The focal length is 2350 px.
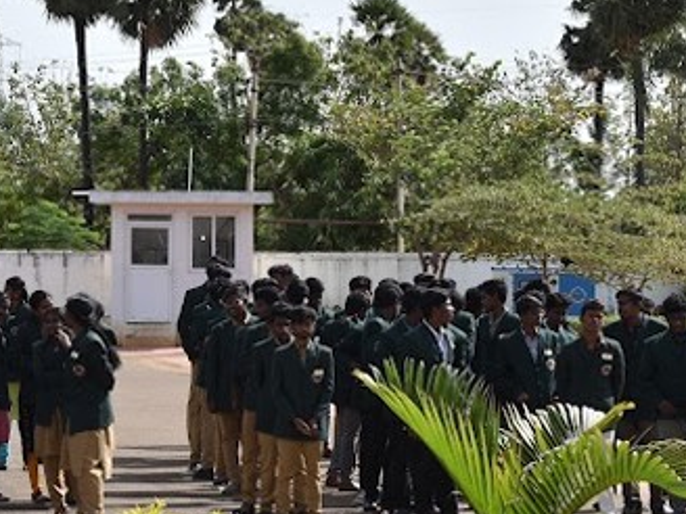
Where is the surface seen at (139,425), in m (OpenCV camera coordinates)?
(-2.38, 1.96, 27.35)

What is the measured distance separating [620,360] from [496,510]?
9.07 meters

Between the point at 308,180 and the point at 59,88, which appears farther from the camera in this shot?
the point at 59,88

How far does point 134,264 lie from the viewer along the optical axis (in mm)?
45272

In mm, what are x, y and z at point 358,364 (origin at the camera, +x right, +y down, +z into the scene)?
(124, 855, 18730)

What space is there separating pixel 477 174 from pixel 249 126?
1070cm

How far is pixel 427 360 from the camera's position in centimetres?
1654

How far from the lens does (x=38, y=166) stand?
71633 millimetres

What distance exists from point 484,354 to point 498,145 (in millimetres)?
32522

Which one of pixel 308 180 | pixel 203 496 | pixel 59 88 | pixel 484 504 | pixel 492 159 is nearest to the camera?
pixel 484 504

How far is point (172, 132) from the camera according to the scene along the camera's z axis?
60190 mm

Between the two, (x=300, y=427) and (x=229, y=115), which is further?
(x=229, y=115)

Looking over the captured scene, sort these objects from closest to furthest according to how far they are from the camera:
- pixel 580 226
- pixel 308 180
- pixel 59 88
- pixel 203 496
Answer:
pixel 203 496 < pixel 580 226 < pixel 308 180 < pixel 59 88

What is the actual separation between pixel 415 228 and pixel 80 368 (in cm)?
2795

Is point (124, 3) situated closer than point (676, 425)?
No

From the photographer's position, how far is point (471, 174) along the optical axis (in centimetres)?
4946

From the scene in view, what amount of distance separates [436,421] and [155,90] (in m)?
52.8

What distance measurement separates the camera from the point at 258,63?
61041mm

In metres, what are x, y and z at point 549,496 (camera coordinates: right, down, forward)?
(0.73, 0.85, 8.40)

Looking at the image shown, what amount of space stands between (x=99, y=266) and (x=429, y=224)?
7787 millimetres

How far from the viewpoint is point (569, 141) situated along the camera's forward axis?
52.3 metres

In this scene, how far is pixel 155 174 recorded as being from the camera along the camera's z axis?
61.7 m

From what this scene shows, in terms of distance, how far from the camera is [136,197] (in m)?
44.3
